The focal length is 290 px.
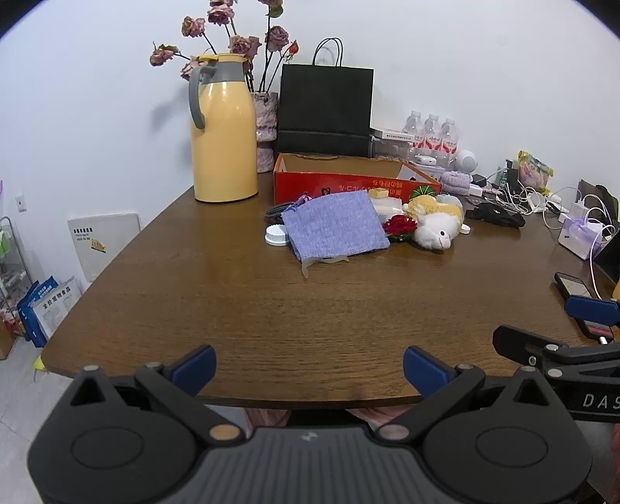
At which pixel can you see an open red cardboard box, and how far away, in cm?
[351,182], 49.5 cm

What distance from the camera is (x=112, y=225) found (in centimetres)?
94.1

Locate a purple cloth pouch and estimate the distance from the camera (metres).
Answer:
(335, 229), 0.382 metres

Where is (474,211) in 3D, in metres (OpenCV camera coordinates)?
(0.359, -0.152, 0.548)

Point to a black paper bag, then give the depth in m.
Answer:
(326,111), 0.676 m

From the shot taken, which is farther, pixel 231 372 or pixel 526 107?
pixel 526 107

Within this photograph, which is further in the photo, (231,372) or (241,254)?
(241,254)

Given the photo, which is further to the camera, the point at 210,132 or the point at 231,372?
the point at 210,132

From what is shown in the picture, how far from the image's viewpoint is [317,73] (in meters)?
0.620

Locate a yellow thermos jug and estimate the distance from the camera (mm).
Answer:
(223, 132), 469 mm

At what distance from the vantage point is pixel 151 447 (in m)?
0.048

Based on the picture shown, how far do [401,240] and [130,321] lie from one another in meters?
0.384

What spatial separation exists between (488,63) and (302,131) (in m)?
0.706

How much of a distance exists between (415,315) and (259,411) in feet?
0.589

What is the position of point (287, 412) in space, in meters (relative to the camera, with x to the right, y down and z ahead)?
(-0.018, 0.097, 0.197)

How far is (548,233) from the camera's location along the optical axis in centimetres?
55.7

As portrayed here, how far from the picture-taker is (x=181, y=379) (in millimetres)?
100

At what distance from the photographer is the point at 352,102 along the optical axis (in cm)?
65.8

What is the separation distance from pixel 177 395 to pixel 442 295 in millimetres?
308

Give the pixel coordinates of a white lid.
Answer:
(276, 235)

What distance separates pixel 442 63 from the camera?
0.645 metres

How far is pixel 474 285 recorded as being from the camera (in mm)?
333
